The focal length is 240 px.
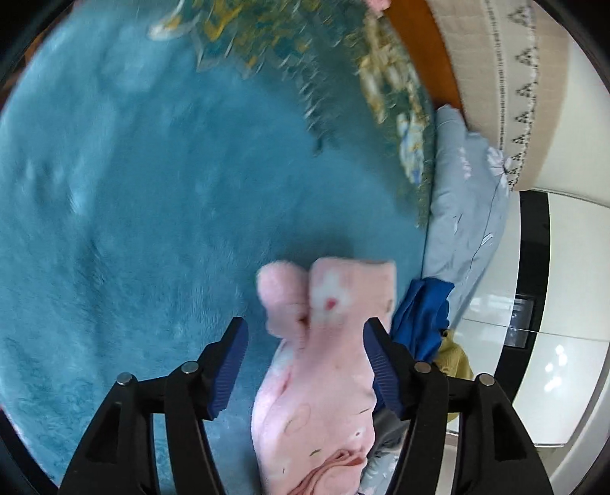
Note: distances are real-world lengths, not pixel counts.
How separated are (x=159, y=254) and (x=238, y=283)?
0.177ft

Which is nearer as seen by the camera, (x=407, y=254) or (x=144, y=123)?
(x=144, y=123)

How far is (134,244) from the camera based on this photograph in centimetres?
8.8

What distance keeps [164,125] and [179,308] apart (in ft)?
0.320

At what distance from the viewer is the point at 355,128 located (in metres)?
0.233

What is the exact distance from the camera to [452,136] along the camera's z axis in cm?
59.7

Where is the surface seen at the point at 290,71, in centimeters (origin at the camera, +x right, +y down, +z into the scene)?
(-1.1, -15.3, 14.3)

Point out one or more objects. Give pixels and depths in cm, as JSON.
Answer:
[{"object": "teal plush blanket", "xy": [134, 209], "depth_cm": 8.6}, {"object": "pale blue pillow", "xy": [465, 198], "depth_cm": 69.3}]

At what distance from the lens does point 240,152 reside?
0.127 m

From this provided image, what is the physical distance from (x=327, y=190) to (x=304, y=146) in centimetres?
4.8

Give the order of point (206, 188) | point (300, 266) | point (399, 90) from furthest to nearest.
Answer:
point (399, 90) > point (300, 266) > point (206, 188)

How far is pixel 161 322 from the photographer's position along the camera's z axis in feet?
0.337

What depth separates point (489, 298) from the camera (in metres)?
1.250

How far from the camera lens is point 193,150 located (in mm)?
104

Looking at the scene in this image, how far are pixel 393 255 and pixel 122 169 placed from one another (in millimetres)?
384

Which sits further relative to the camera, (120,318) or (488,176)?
(488,176)

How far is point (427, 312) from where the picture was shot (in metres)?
0.460

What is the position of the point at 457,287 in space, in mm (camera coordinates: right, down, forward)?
(614, 110, 786)
